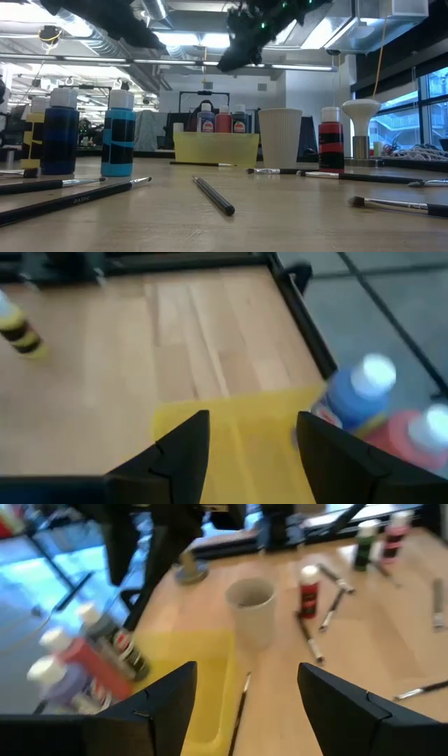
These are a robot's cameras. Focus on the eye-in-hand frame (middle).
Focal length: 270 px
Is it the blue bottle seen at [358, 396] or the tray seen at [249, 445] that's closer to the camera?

the blue bottle

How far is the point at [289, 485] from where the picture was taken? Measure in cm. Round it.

approx. 31 cm

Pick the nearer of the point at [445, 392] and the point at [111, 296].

the point at [111, 296]

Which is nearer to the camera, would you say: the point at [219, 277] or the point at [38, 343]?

the point at [38, 343]

